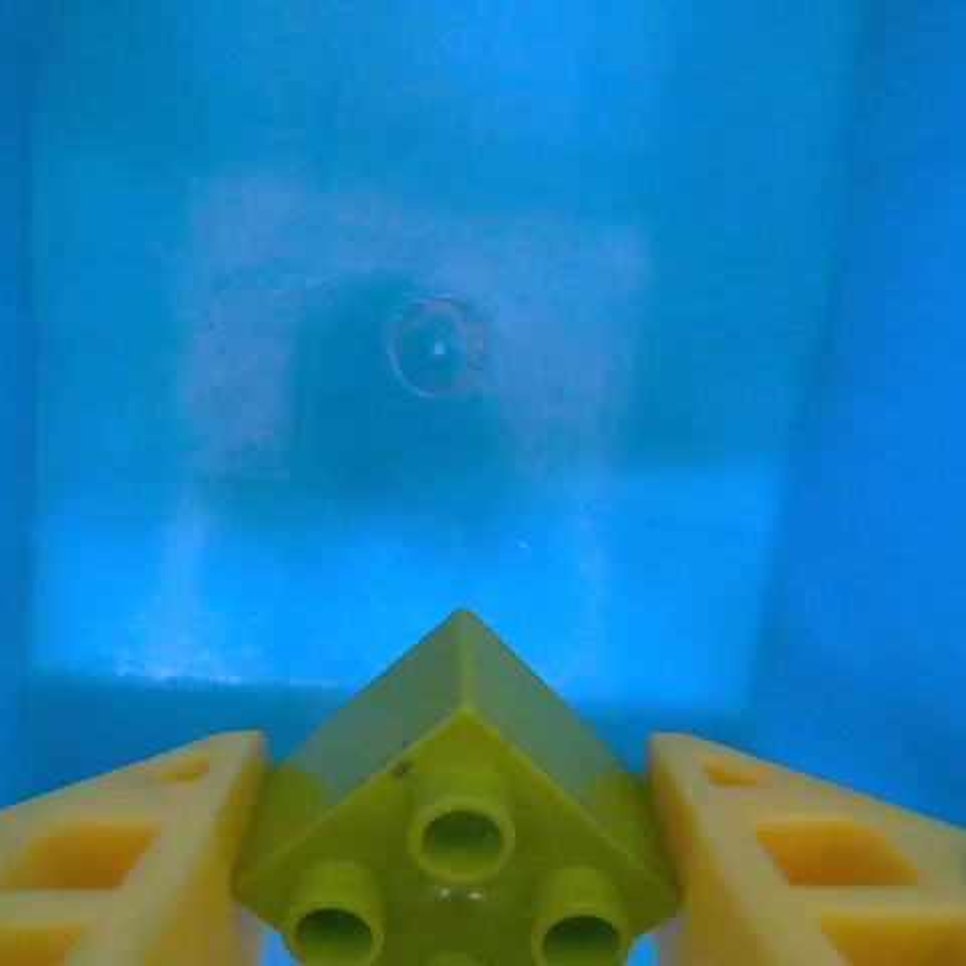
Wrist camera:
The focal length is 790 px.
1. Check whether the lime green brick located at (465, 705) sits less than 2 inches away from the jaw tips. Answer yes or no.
yes
